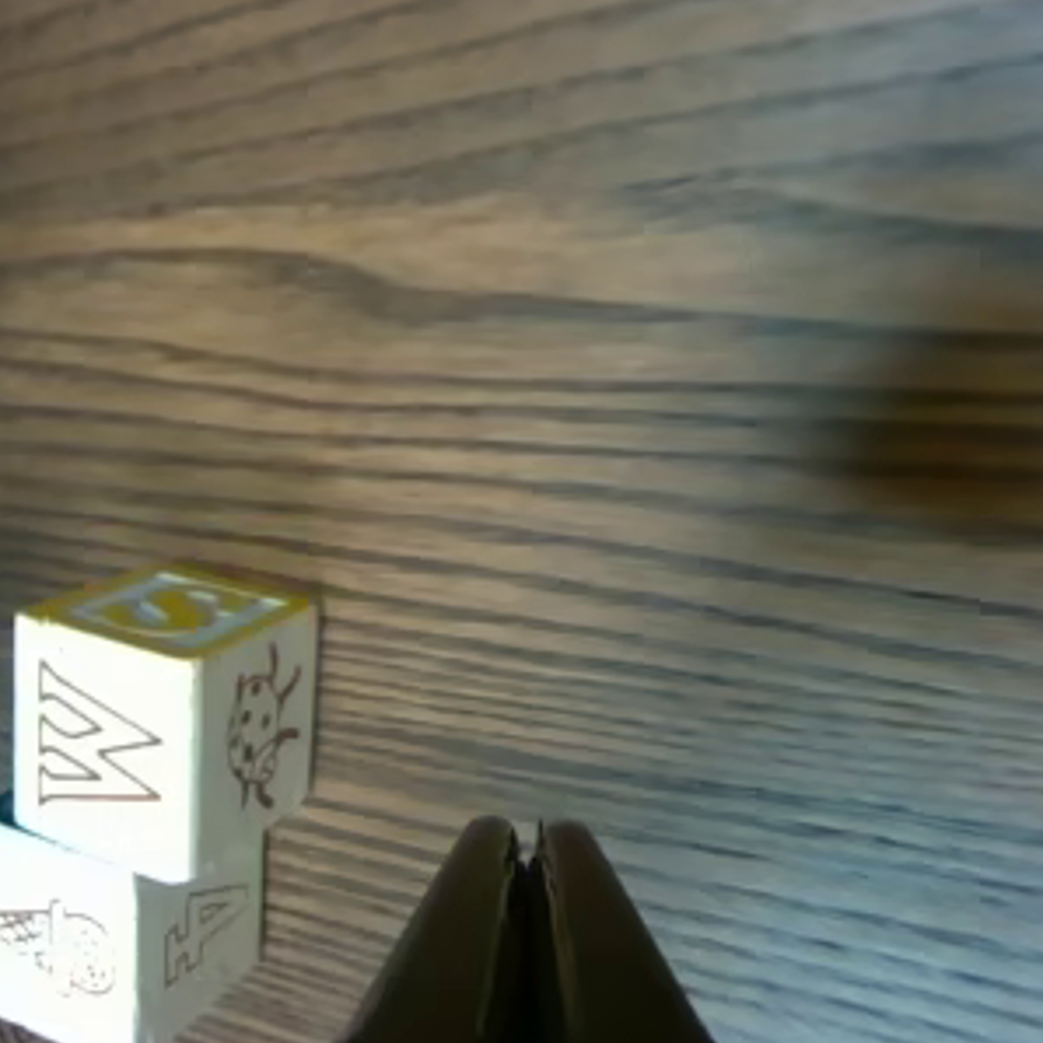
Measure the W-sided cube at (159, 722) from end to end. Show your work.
Physical size ~ 3.9 cm
Edge pixels: (15, 722), (313, 722)
Apparent size = 313 - 15 = 298 px
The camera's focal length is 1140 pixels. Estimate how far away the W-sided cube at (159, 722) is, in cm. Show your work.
Depth = focal length * physical size / apparent size = 1140 * 3.9 / 298 = 14.9 cm
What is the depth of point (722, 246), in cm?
13.3
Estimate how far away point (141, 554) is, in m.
0.175
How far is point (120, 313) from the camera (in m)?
0.170
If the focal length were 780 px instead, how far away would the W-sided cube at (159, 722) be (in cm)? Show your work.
Depth = focal length * physical size / apparent size = 780 * 3.9 / 298 = 10.2 cm
